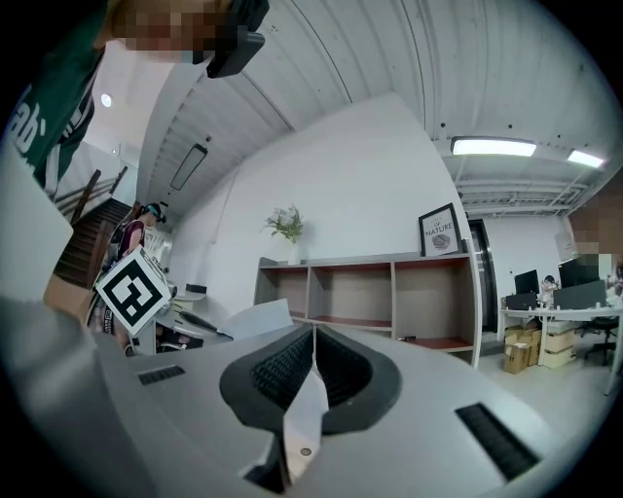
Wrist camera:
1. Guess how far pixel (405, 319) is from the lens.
48.4 centimeters
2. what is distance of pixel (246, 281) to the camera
100.9 centimeters
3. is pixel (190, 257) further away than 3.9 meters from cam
nope
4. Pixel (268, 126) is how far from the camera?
146.8 centimeters
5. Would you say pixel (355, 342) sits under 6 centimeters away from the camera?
nope
